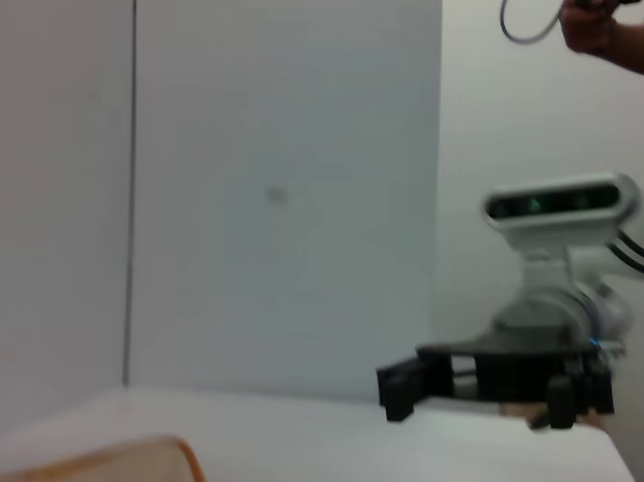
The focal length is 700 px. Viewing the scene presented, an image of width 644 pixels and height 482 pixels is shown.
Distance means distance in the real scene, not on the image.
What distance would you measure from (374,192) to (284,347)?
0.223 meters

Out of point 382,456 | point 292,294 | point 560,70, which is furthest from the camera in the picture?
point 560,70

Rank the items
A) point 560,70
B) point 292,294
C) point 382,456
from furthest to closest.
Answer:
point 560,70 > point 292,294 > point 382,456

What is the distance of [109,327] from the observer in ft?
2.847

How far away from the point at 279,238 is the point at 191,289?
5.03 inches

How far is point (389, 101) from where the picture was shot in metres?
0.849

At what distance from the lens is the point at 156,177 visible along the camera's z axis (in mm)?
880

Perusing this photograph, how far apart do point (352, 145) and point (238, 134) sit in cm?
14.2

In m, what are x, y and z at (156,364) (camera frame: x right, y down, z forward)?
(-0.213, 0.159, 0.901)

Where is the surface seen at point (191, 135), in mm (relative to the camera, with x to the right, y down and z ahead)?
(-162, -130, 864)

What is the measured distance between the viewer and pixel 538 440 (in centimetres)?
71.8

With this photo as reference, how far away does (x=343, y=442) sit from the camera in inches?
27.50

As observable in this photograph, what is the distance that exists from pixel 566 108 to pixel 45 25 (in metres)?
1.562

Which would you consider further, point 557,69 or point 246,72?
point 557,69

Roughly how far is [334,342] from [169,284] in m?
0.221

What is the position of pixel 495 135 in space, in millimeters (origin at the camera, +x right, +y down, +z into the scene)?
(485, -295, 1970)

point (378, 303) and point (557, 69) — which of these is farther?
point (557, 69)

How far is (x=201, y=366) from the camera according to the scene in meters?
0.888

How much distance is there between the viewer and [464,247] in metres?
1.998

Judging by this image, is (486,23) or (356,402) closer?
(356,402)

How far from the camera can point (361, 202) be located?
86.5 cm

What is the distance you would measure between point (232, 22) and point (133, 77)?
14.4cm

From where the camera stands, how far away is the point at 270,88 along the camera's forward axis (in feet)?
2.763
